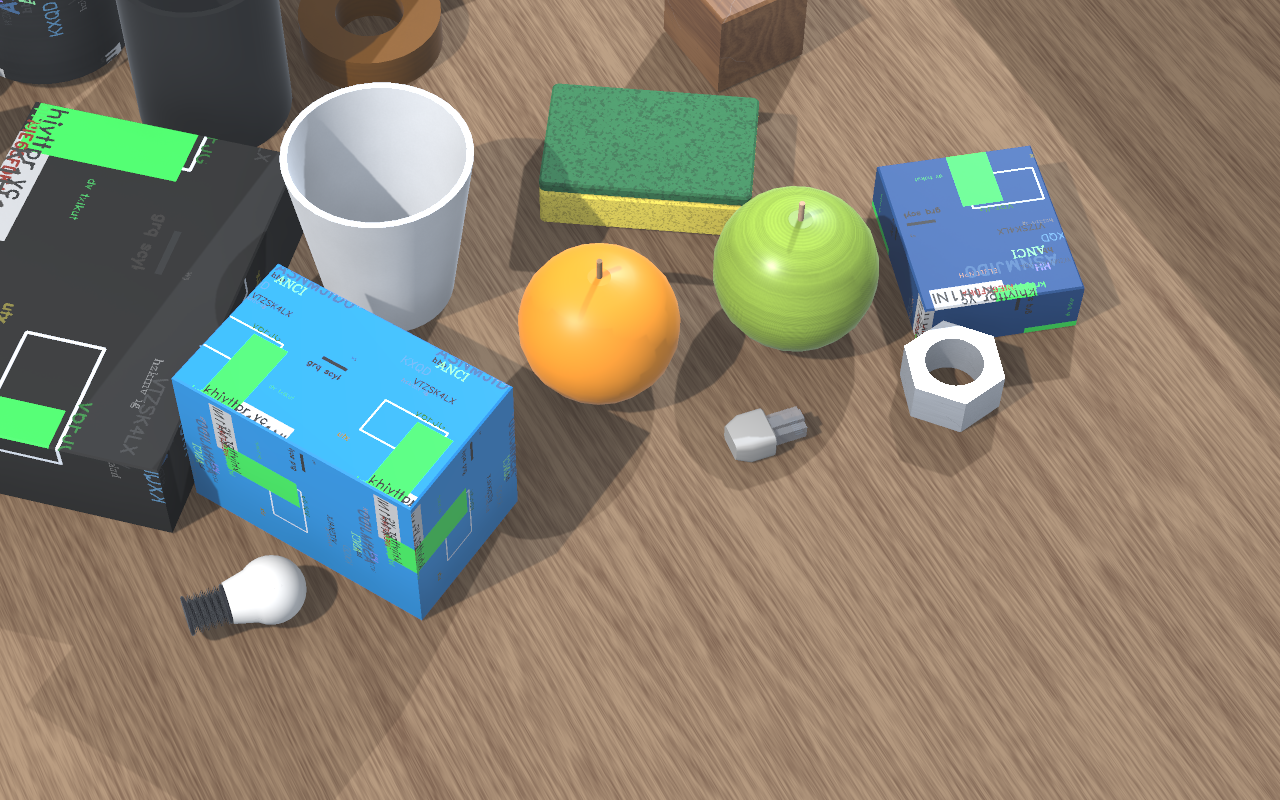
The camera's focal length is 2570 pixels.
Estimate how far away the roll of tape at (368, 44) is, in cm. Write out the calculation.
Physical size ≈ 6.5 cm
Edge pixels: (301, 44), (441, 44)
Size in the image = 441 − 301 = 140 px
Depth = focal length × physical size ÷ size in the image = 2570 × 6.5 ÷ 140 = 119.3 cm
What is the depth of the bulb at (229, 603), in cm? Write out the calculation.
Physical size ≈ 4.8 cm
Edge pixels: (186, 618), (304, 578)
Size in the image = √((304 − 186)² + (618 − 578)²) = 125 px
Depth = focal length × physical size ÷ size in the image = 2570 × 4.8 ÷ 125 = 98.7 cm
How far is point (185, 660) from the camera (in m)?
1.013
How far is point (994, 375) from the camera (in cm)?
107.6
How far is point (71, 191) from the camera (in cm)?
109.6
